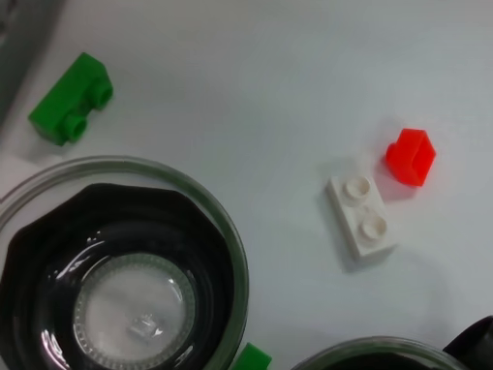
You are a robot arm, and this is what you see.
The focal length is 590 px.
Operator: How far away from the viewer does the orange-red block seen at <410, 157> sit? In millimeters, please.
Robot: about 216 millimeters
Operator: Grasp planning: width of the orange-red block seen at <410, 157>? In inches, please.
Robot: about 0.7 inches
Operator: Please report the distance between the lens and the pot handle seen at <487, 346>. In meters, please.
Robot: about 0.173 meters
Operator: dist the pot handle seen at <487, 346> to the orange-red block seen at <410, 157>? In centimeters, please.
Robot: about 7.3 centimeters
